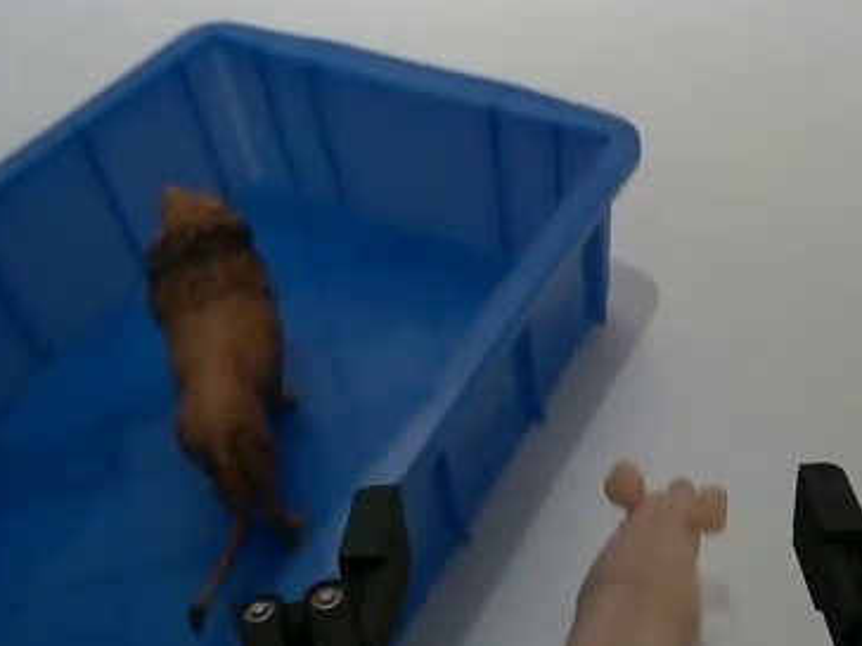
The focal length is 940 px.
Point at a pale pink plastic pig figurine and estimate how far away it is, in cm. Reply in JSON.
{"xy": [638, 595], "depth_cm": 20.7}
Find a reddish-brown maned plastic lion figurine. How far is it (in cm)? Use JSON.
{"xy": [223, 334], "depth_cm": 26.0}
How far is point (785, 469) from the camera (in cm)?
28.6
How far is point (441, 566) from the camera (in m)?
0.26
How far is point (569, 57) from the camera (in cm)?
45.4
